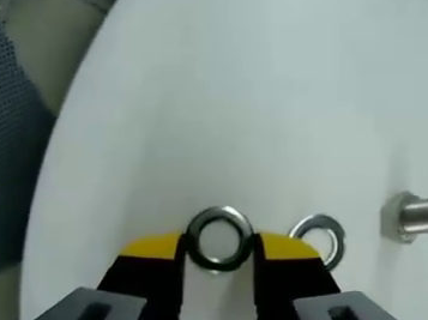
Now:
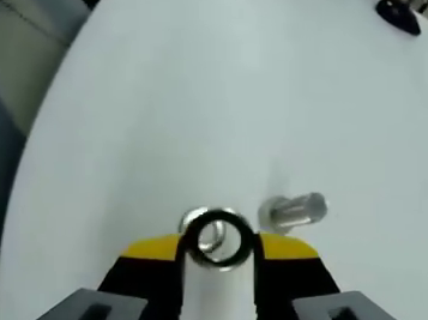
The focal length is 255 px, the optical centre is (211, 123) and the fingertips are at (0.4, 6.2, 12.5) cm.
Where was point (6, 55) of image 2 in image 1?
[37, 27]
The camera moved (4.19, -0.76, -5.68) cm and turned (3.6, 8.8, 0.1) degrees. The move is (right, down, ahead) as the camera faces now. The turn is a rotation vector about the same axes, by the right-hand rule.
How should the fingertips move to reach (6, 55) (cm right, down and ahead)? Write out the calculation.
In image 1: (37, 27)
Lens distortion: too large to triangulate
Estimated depth ≈ 19.7 cm
Right of the camera ≈ -21.7 cm
Down from the camera ≈ -7.1 cm
From the fingertips = (right, down, depth) − fingertips = (-21.7, -7.1, 19.7) − (0.4, 6.2, 12.5) = (-22.1, -13.3, 7.2) cm
Between the fingers? no
